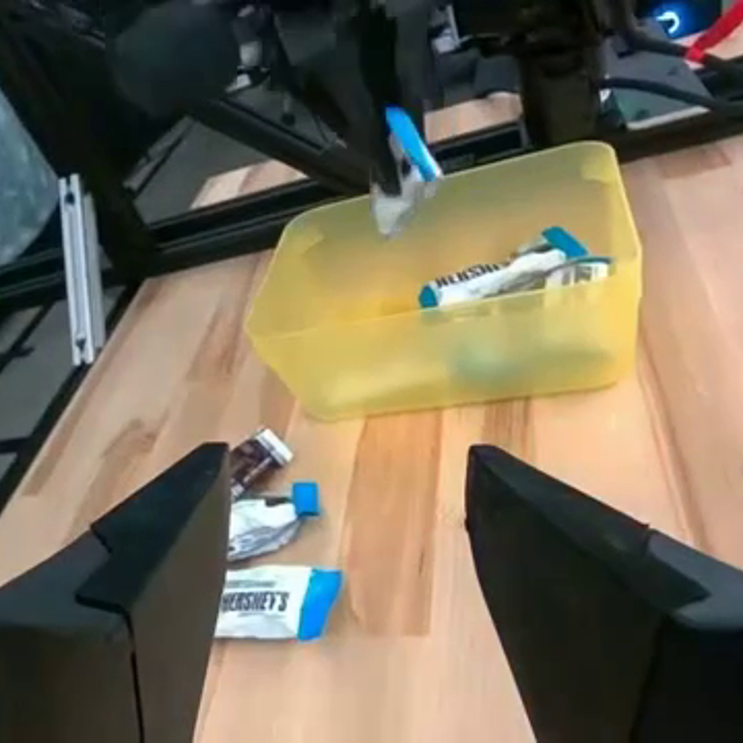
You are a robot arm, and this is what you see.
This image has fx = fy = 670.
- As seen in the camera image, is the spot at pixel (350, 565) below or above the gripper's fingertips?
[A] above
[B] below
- B
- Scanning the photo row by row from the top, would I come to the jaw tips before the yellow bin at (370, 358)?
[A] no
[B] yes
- A
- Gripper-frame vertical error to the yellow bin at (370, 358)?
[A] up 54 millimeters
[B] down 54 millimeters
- B
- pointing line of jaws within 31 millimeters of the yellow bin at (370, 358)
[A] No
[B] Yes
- A
